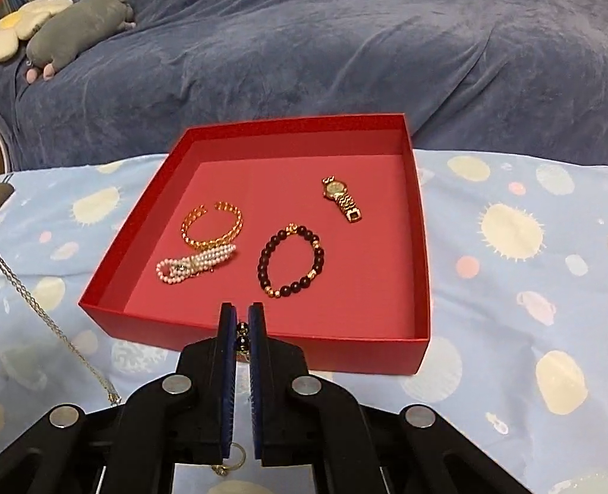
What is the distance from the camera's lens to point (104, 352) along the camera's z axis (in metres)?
0.255

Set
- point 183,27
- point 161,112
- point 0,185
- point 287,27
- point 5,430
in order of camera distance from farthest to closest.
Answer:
1. point 183,27
2. point 161,112
3. point 287,27
4. point 0,185
5. point 5,430

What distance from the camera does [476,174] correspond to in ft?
1.126

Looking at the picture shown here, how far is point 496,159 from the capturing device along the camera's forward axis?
1.166 feet

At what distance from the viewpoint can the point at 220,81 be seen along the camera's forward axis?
75.5cm

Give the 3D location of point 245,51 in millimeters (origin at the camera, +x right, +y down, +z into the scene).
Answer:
(-117, -432, 722)

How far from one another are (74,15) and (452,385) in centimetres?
135.8

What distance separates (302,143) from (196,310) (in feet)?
0.674

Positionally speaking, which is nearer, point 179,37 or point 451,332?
point 451,332

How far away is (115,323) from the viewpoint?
0.777 ft

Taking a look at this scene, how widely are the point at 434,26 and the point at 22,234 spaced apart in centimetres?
85.3

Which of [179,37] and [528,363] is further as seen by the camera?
[179,37]

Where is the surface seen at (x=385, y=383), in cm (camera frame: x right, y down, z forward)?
(5.5, 8.8, 22.4)

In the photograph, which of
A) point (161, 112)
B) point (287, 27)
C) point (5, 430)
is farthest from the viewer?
point (161, 112)

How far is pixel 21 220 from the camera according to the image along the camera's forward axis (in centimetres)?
38.6

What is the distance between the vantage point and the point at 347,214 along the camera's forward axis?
12.46 inches

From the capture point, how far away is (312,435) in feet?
0.239

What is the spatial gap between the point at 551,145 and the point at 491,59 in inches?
9.23

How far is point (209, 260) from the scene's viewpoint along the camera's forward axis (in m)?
0.296

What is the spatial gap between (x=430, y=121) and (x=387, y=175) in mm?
460

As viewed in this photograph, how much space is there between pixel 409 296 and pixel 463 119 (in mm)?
598

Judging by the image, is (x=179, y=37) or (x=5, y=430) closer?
(x=5, y=430)

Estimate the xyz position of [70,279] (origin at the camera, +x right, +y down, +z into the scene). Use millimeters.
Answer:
(-229, 37, 309)
